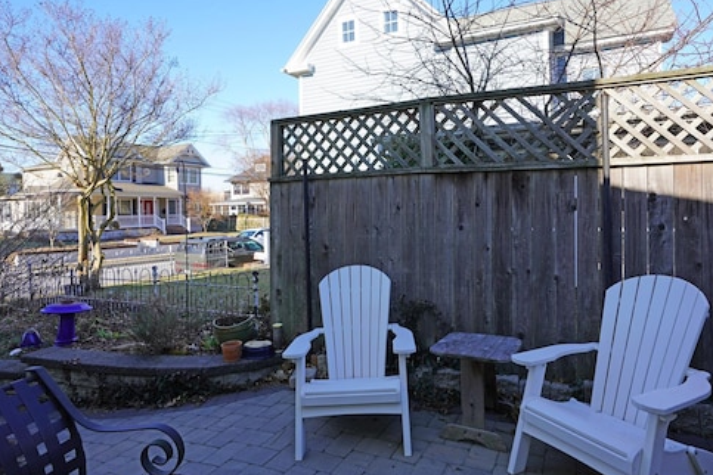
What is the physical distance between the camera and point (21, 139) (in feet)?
27.5

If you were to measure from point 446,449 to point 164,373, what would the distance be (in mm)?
2260

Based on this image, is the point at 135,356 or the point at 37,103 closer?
the point at 135,356

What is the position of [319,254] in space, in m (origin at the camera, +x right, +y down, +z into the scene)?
(-0.32, 0.14, 3.91)

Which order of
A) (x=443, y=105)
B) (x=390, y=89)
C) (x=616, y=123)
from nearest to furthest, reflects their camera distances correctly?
1. (x=616, y=123)
2. (x=443, y=105)
3. (x=390, y=89)

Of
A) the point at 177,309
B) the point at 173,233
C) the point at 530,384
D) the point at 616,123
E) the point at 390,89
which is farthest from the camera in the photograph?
the point at 173,233

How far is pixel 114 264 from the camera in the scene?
12.2 meters

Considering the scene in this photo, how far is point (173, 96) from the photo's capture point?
29.6ft

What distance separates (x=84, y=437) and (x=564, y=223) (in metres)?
3.58

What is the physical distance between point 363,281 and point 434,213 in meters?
0.81

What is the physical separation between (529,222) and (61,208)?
724 cm

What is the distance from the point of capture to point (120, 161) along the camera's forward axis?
9.02m

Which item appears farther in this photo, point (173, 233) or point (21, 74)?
point (173, 233)

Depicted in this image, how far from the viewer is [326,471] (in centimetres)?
241

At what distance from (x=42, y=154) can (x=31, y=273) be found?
3862 millimetres

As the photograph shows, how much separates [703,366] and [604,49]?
12.2ft

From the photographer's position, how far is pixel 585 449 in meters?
1.92

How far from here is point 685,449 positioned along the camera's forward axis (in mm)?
1956

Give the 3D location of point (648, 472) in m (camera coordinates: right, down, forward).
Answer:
(1.20, 0.96, 1.73)

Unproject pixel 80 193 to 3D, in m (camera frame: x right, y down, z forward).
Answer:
(-5.04, -0.83, 8.26)

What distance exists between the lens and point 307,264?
12.8 ft

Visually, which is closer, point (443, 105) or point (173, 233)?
point (443, 105)

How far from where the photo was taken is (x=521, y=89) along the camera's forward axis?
3079mm
